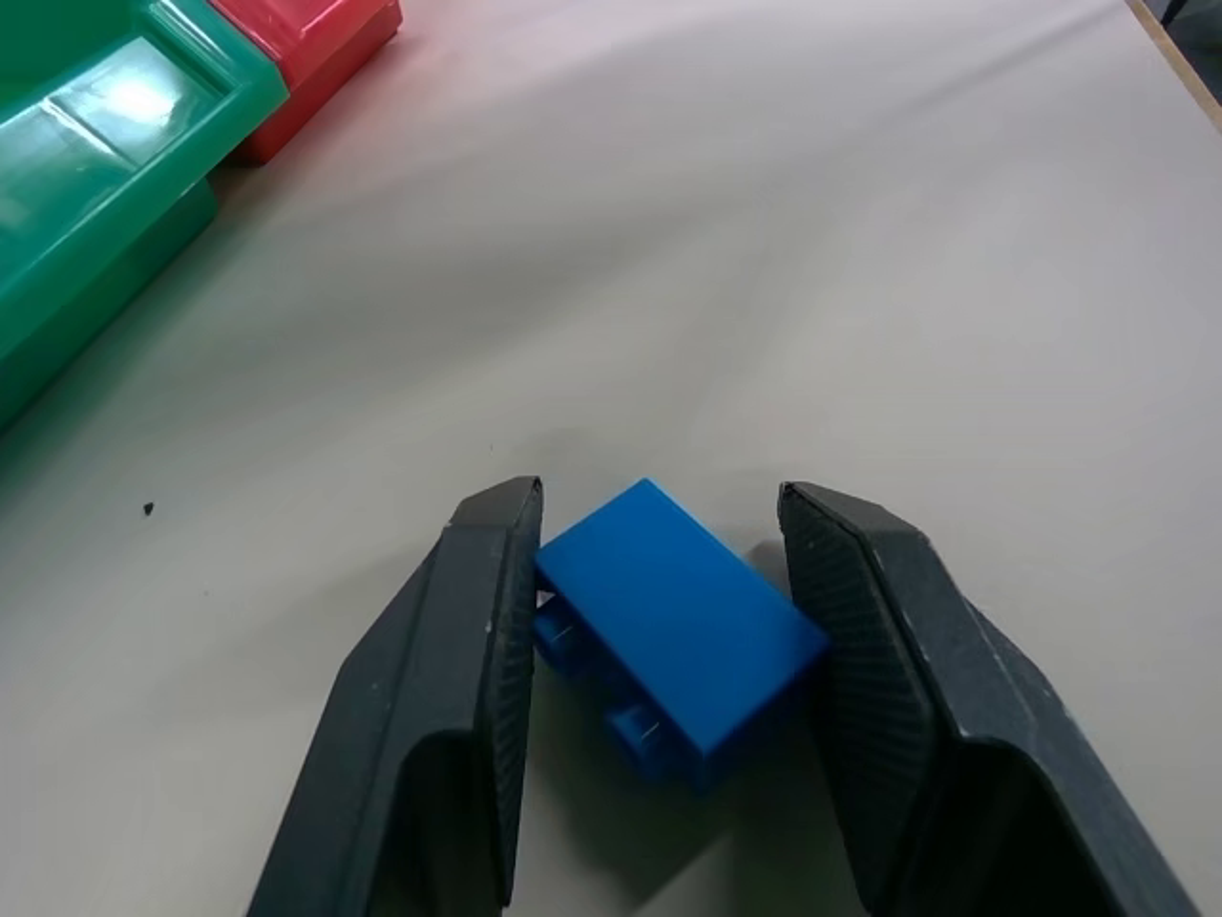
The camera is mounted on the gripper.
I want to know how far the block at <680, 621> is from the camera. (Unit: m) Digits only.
0.087
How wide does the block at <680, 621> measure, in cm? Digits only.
2.3
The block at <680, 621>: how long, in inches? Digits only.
1.3
